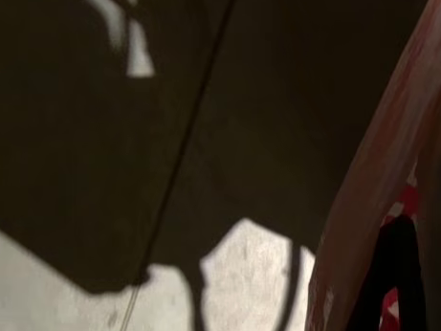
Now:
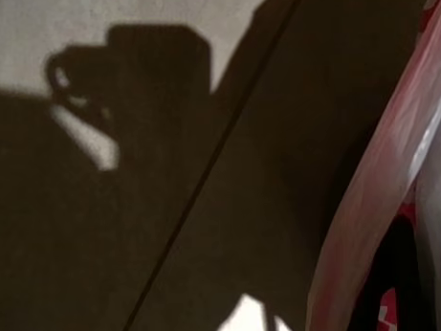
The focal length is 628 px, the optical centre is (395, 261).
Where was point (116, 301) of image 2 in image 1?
[157, 155]
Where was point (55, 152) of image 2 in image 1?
[68, 1]
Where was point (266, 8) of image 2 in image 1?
out of view
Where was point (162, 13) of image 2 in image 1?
out of view
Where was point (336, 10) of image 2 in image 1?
out of view
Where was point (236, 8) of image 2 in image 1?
out of view
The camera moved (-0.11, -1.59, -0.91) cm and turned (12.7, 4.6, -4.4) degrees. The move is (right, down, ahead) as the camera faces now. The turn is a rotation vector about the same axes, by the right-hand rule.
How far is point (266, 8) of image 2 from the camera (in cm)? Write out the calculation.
Same point in image 1: out of view, so can't triangulate
Depth by eye ≈ 36.9 cm
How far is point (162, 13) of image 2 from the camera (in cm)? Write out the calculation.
Same point in image 1: out of view, so can't triangulate
Depth by eye ≈ 35.3 cm
